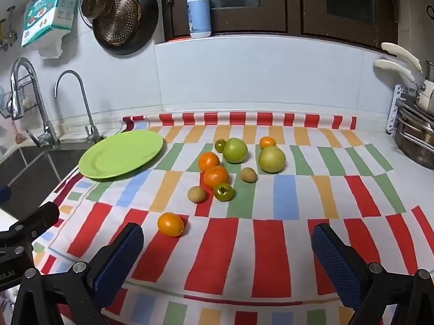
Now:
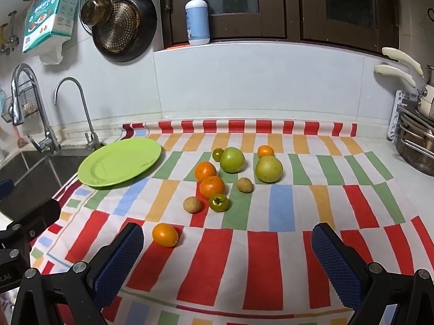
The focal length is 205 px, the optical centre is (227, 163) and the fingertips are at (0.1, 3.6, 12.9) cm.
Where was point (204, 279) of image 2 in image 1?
[211, 268]
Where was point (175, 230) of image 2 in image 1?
[180, 219]
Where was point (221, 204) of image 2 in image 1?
[226, 193]
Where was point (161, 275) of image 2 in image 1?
[167, 266]
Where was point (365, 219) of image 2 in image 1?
[367, 208]
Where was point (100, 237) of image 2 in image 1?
[103, 229]
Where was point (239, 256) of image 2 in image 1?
[245, 245]
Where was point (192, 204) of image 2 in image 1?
[197, 193]
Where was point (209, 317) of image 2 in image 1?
[217, 306]
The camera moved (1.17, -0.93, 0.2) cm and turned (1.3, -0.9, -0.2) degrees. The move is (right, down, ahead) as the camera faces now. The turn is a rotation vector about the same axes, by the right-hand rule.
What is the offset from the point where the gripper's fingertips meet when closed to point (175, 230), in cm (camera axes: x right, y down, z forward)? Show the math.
Same point in image 1: (180, 219)
Lens distortion: small
Corrected for the turn = (180, 219) rotated by (-1.3, 0.9, 0.2) degrees = (183, 224)
Parallax in x = 183 - 175 = 8 px, too small to triangulate
Depth by eye: about 26.2 cm
Right of the camera: about -7.1 cm
Down from the camera: about 9.2 cm
Offset = (right, down, depth) - fingertips = (-7.1, 9.2, 26.2) - (0.1, 3.6, 12.9) = (-7.2, 5.6, 13.3) cm
Between the fingers? no
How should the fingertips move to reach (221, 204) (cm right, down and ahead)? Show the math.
Same point in image 1: (226, 193)
Lens distortion: small
Corrected for the turn = (226, 193) rotated by (-1.3, 0.9, 0.2) degrees = (229, 198)
Parallax in x = 229 - 221 = 8 px, too small to triangulate
Depth by eye: about 30.5 cm
Right of the camera = (x - centre x) * depth / focal length = (221 - 227) * 30.5 / 205 = -0.9 cm
Down from the camera = (y - centre y) * depth / focal length = (204 - 163) * 30.5 / 205 = 6.1 cm
Offset = (right, down, depth) - fingertips = (-0.9, 6.1, 30.5) - (0.1, 3.6, 12.9) = (-1.0, 2.5, 17.6) cm
Between the fingers? no
